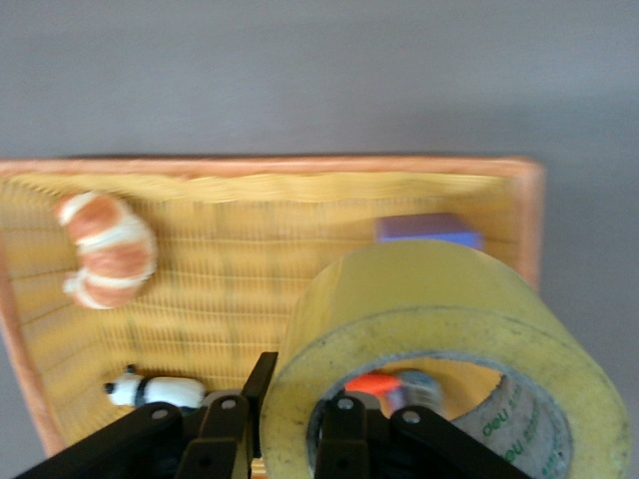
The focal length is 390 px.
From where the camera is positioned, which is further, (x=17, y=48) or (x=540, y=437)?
(x=17, y=48)

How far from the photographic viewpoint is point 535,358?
0.339 ft

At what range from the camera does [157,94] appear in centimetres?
30.5

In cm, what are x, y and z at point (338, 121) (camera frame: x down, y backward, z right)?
(-9.5, -30.1, 1.3)

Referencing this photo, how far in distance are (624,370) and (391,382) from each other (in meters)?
0.210

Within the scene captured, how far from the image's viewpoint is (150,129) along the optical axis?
313mm

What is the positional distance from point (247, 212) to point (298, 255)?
5.7 centimetres

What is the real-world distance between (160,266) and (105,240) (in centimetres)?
6.0

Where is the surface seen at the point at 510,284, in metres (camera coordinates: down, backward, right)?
(0.013, -0.123, 0.060)

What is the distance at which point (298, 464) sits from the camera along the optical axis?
12.7cm

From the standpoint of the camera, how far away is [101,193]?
0.991 feet

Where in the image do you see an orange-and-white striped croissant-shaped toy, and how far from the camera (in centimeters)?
(108,249), 29.0 centimeters

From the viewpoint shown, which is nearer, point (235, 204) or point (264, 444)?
point (264, 444)

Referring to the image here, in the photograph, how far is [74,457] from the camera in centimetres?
9.3

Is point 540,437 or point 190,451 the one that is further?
point 540,437

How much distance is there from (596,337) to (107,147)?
45.1cm

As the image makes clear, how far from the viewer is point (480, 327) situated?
10.2cm

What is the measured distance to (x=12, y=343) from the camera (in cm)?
31.0
